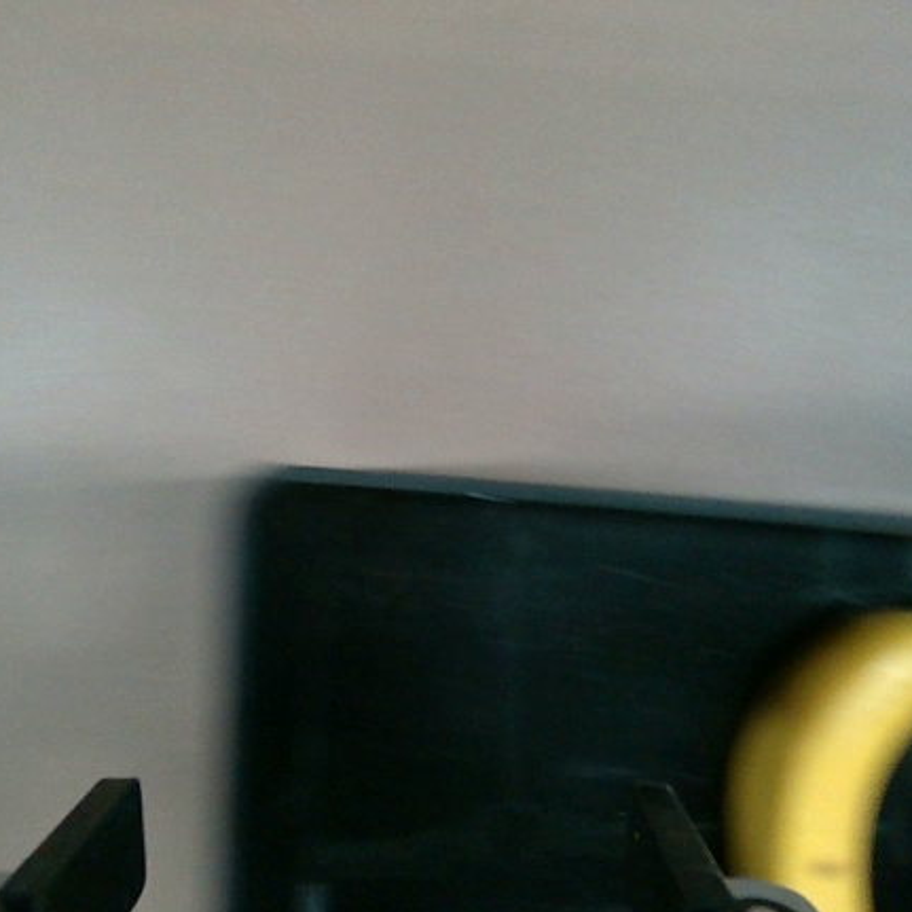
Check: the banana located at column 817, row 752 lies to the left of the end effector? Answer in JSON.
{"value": false}

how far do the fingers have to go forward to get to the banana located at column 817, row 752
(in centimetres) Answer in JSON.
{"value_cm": 10.8}

